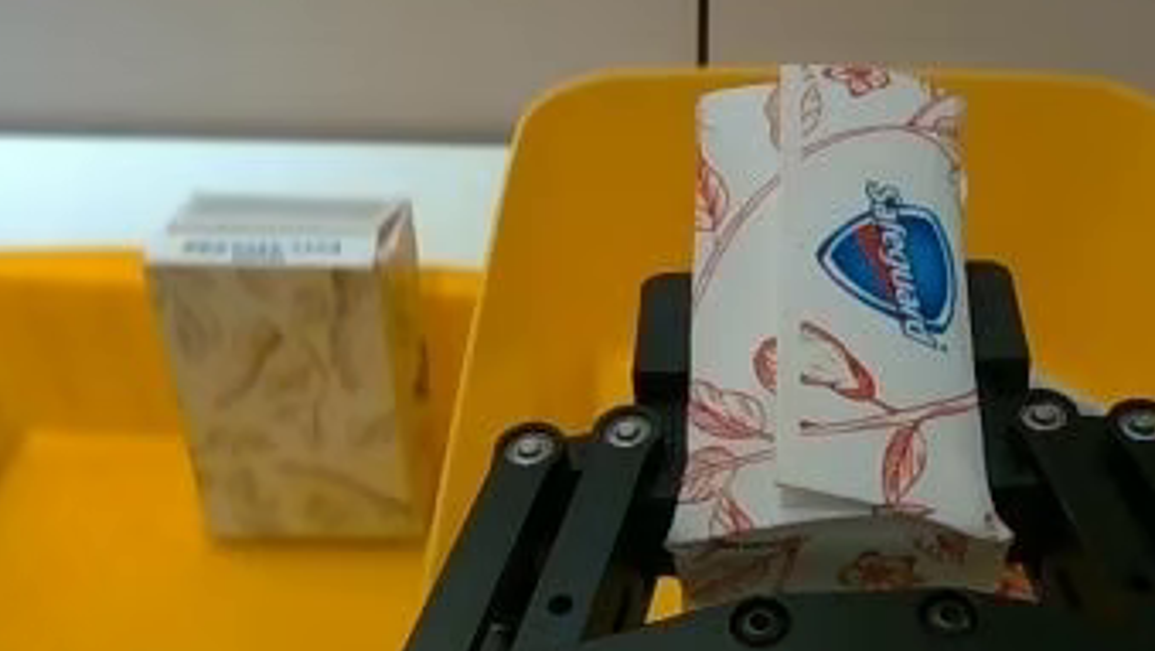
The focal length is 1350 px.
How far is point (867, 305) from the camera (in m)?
0.159
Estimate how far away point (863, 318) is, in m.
0.158
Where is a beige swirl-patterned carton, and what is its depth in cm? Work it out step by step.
Location: (287, 298)
Endpoints: (176, 380), (423, 354)
Size in the image = sqrt((423 - 176)^2 + (380 - 354)^2) = 248 px
Real size: about 6.7 cm
Depth = focal length * real size / size in the image = 1350 * 6.7 / 248 = 36.5 cm
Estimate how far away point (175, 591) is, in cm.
38.7
